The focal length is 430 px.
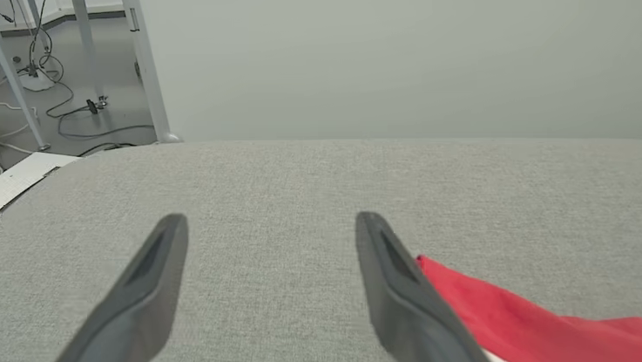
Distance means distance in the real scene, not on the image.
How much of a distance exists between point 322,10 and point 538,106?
32.9 cm

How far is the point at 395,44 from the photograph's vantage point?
613 mm

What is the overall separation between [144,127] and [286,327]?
126.5 centimetres

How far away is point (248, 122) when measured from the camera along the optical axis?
0.703 m

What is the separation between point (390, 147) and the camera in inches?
16.84

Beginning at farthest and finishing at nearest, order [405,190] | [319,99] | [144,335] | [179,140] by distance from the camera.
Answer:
[179,140] > [319,99] > [405,190] > [144,335]

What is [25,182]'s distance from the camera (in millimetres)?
752

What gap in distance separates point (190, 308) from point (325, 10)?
47.3 centimetres

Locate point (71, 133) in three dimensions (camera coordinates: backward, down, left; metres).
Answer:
(-1.334, -0.164, 0.839)

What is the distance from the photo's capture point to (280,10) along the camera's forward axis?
0.600 meters

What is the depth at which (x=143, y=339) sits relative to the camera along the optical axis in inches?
2.78

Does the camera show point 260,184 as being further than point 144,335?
Yes

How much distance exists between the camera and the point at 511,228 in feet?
1.008

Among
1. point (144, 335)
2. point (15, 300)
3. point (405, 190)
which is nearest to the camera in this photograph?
point (144, 335)

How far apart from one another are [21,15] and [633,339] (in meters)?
2.956

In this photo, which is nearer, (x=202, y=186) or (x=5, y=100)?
(x=202, y=186)

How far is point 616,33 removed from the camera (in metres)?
0.582

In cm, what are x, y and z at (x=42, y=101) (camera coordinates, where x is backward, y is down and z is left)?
(-158.8, -33.1, 113.1)

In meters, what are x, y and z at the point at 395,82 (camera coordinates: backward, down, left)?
(-0.642, -0.143, -0.106)

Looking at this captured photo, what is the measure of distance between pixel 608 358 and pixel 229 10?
0.577 meters

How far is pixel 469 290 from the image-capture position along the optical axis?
236 millimetres

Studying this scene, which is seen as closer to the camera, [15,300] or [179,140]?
[15,300]

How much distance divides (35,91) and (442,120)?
5.792 ft
